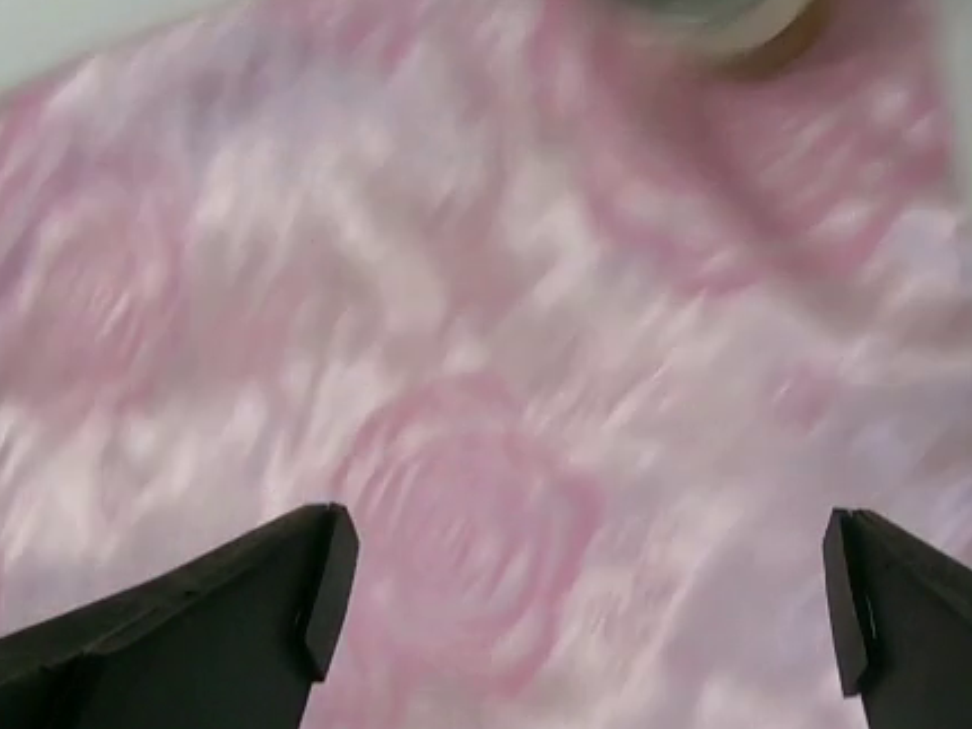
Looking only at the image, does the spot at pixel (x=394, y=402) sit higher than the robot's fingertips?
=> yes
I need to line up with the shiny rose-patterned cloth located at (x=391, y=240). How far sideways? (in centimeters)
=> left by 9.2 cm
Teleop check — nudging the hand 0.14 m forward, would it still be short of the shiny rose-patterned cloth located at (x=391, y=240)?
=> yes
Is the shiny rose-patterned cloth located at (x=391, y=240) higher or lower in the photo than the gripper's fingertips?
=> higher
